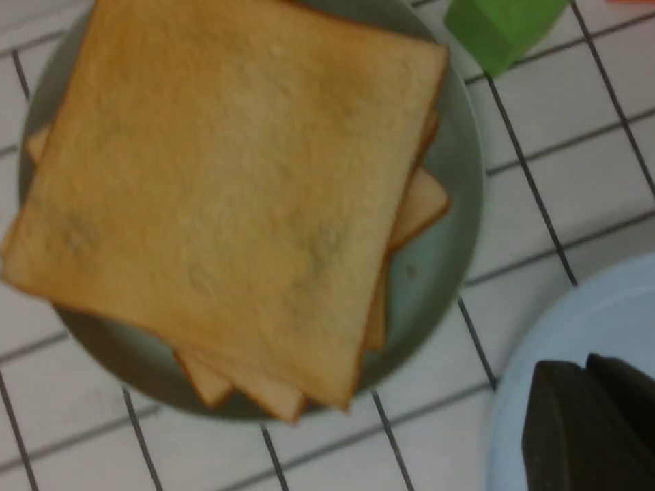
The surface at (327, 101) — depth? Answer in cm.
About 23.1 cm.
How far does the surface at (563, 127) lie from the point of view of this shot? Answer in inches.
Its depth is about 11.3 in.
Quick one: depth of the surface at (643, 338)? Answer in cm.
Looks like 26.2 cm.
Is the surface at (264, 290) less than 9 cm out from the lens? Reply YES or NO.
NO
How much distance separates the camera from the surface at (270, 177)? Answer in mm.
I'd estimate 227 mm.
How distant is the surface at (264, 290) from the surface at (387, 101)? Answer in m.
0.083 m
